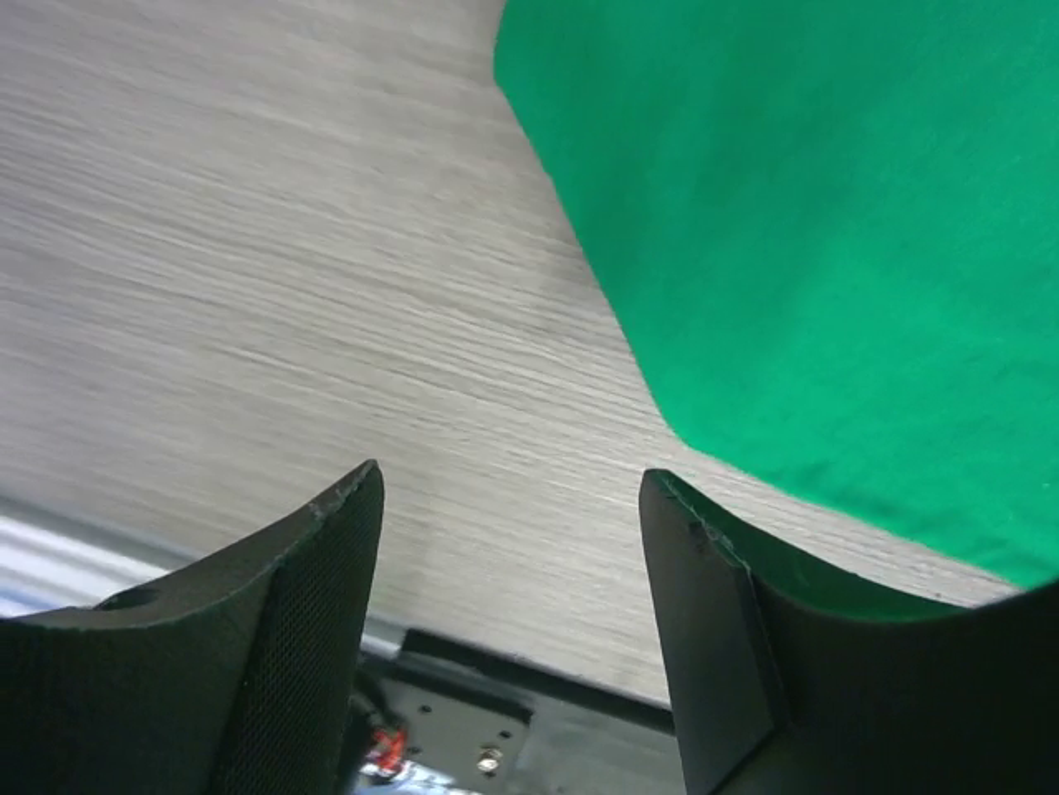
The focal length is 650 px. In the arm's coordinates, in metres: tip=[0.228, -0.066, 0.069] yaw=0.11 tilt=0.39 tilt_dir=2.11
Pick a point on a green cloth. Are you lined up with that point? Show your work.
Green cloth: at (806, 189)
Where the gripper would land: (552, 357)
Offset right in the image ≈ 0.064 m
Offset up in the image ≈ 0.056 m
Image right, in the arm's axes = (cos(yaw), sin(yaw)) = (cos(0.11), sin(0.11)) = (0.994, 0.110)
Image up, in the arm's axes = (-sin(yaw), cos(yaw)) = (-0.110, 0.994)
Move = offset right × image right + offset up × image up = 0.064 × (0.994, 0.110) + 0.056 × (-0.110, 0.994) = (0.057, 0.063) m
Goal = tip + move = (0.228, -0.066) + (0.057, 0.063) = (0.285, -0.003) m
Distance to move = √(0.057² + 0.063²) = 0.085 m
Lined up (within 0.02 m)? 0.085 ≥ 0.02, so no
